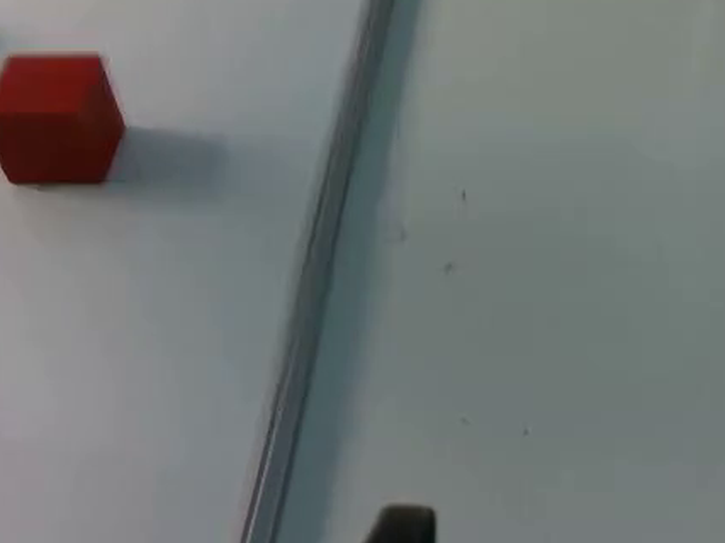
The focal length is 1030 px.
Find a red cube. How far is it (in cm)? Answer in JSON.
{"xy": [53, 121], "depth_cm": 52.0}
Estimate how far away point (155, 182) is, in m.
0.552
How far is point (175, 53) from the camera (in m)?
0.625
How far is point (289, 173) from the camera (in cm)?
55.2
